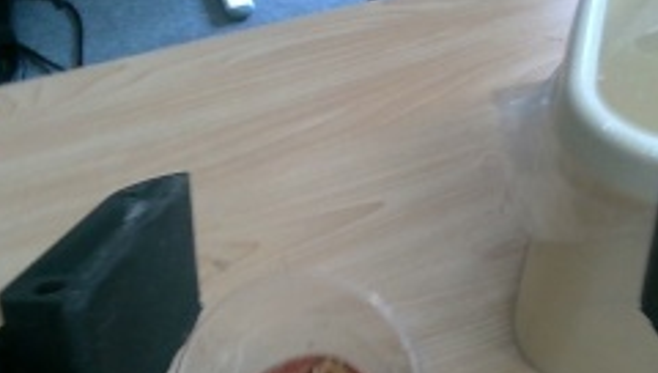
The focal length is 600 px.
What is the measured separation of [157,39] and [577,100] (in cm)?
146.0

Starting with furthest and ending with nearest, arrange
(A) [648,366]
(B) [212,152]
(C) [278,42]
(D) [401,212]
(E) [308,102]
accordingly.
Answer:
(C) [278,42], (E) [308,102], (B) [212,152], (D) [401,212], (A) [648,366]

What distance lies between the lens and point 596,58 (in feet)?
0.57

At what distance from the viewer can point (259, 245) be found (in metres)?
0.32

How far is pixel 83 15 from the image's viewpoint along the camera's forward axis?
62.47 inches

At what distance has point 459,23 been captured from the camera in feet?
1.45

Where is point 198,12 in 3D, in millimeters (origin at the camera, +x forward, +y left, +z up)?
(1564, 333, 449)

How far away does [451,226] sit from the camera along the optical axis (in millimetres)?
316

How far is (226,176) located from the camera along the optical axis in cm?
34.9

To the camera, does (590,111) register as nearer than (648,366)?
Yes

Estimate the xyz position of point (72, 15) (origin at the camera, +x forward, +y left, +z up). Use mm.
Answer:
(1580, 658, 442)

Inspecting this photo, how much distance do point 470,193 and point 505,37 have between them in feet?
0.51

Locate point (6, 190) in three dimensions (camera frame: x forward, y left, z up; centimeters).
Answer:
(35.4, 18.5, -0.2)

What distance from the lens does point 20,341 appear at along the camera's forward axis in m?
0.07

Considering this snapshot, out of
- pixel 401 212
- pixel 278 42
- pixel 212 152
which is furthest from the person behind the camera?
pixel 278 42

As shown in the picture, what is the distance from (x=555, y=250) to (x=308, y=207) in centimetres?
15.9

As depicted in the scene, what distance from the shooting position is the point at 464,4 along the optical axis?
458 mm

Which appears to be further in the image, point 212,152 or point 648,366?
point 212,152

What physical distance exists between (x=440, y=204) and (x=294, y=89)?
0.439ft

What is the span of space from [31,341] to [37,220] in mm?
298

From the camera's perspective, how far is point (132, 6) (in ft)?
5.25

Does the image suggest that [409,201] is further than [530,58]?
No

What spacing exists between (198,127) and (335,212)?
11.2 centimetres
